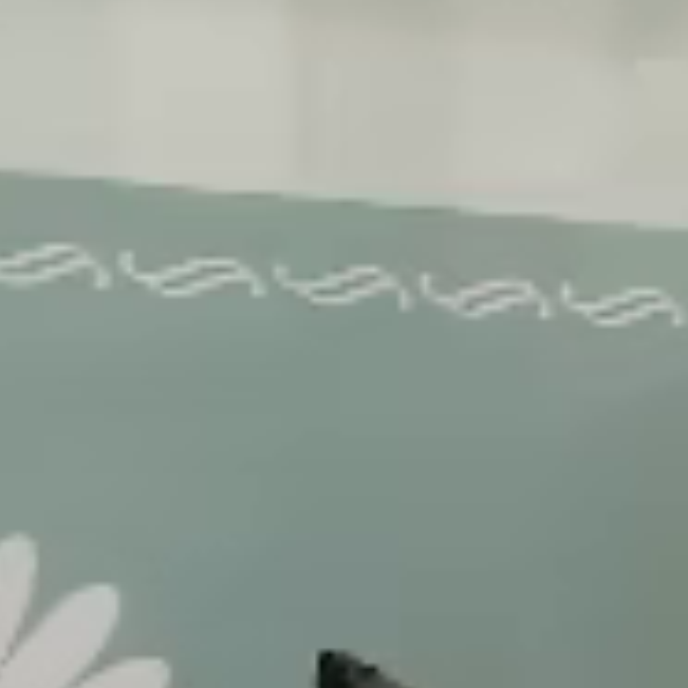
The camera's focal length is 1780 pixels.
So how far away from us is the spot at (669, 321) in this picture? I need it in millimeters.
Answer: 426 mm
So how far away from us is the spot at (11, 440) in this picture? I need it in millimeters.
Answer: 360 mm
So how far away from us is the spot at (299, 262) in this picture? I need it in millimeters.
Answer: 389 mm
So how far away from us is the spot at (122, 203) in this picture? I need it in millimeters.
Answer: 374 mm
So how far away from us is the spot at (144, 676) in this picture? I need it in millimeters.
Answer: 368 mm
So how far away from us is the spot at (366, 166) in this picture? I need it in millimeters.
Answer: 397 mm
